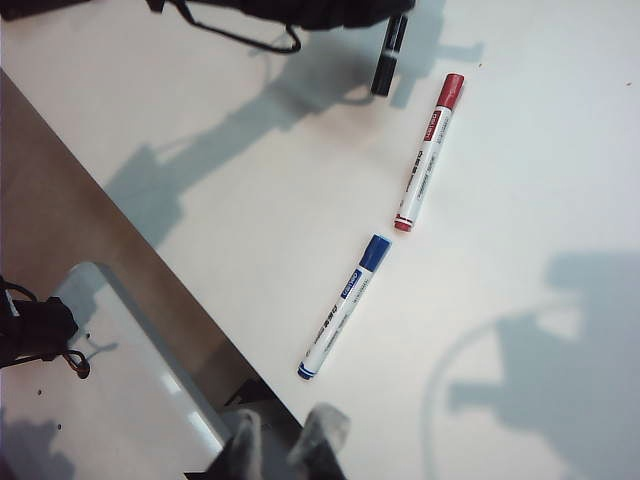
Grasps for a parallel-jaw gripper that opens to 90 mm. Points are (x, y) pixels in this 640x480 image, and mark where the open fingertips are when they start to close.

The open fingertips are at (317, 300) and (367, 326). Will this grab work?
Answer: Yes

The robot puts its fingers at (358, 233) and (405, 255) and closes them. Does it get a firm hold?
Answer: No

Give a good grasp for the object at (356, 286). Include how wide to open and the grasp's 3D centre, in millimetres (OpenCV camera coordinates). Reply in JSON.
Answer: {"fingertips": [[328, 297], [361, 318]], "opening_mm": 36, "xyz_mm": [18, 63, 413]}

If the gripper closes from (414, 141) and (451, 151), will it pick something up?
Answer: Yes

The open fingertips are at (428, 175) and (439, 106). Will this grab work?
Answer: No

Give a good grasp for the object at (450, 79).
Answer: [[410, 150], [449, 159]]

